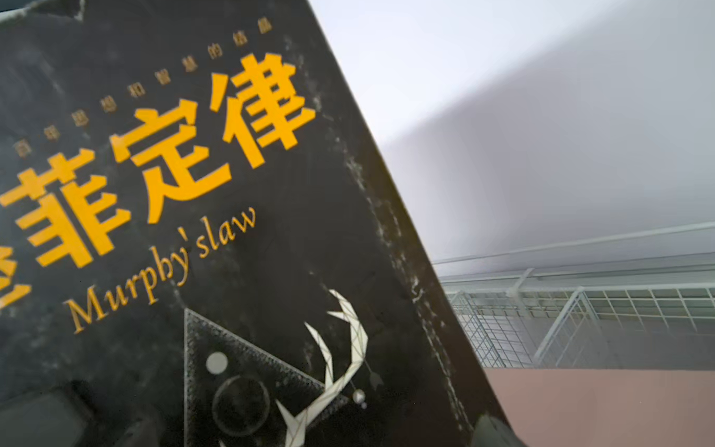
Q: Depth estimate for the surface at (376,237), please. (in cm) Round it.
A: 11 centimeters.
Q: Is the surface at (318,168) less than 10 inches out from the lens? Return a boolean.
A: True
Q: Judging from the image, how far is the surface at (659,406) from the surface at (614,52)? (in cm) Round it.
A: 19 centimeters.
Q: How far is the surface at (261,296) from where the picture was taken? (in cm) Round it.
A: 10 centimeters.
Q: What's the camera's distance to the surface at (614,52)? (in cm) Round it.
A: 24 centimeters.
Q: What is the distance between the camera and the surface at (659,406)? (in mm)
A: 156 millimeters.
